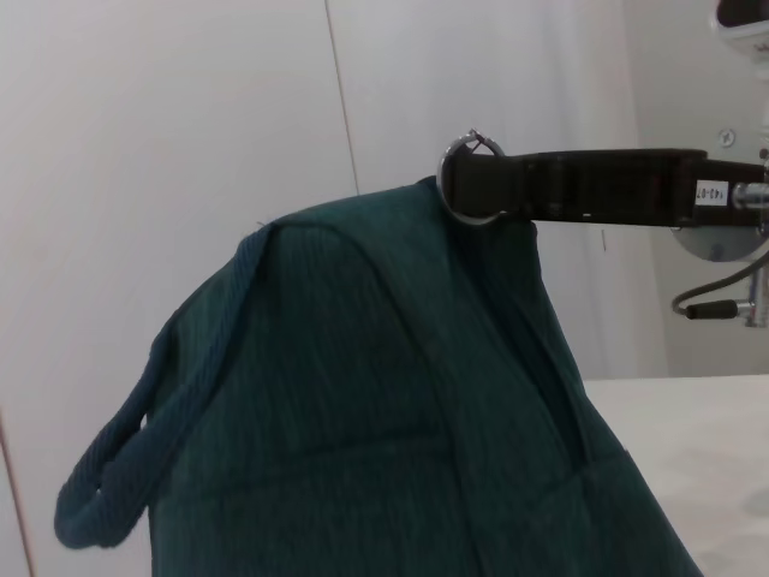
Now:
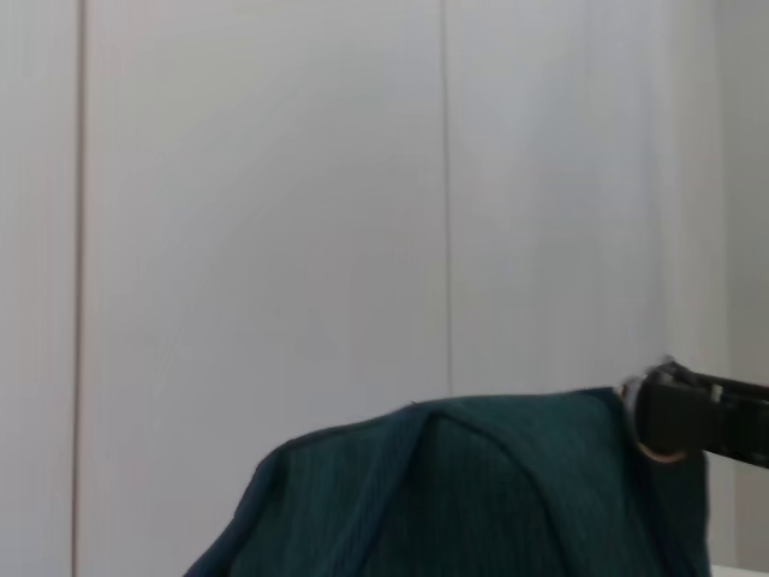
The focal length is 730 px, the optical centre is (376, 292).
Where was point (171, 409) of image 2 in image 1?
[84, 314]
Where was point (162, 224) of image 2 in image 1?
[32, 128]
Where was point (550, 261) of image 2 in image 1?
[455, 119]
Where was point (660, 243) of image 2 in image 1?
[564, 87]
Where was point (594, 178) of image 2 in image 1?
[488, 28]
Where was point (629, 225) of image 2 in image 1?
[530, 72]
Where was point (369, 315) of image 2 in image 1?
[275, 196]
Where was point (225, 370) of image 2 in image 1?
[133, 269]
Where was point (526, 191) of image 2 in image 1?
[420, 49]
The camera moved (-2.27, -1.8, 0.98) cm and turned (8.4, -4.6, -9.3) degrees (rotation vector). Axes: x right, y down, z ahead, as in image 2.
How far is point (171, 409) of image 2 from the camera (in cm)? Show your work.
Match in image 1: (84, 314)
Lens distortion: small
With the camera's turn undone = (84, 314) rotated by (-8.4, 4.6, 9.3) degrees = (139, 377)
Parallax in x = 139 - 171 = -32 px
Pixels from centre = 139 - 376 = -237 px
Depth = (focal length * move right - pixels from centre * move ahead) / parallax = (730 * (-2.27) - (-237) * 0.98) / (-32) = (-1657.1 - (-232.26)) / (-32) = -1424.84 / (-32) = 44.5 cm
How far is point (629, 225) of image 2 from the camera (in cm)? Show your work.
Match in image 1: (530, 72)
Lens distortion: small
With the camera's turn undone = (530, 72) rotated by (-8.4, 4.6, 9.3) degrees = (612, 213)
Parallax in x = 612 - 629 = -17 px
Pixels from centre = 612 - 376 = 236 px
Depth = (focal length * move right - pixels from centre * move ahead) / parallax = (730 * (-2.27) - 236 * 0.98) / (-17) = (-1657.1 - 231.28) / (-17) = -1888.38 / (-17) = 111.1 cm
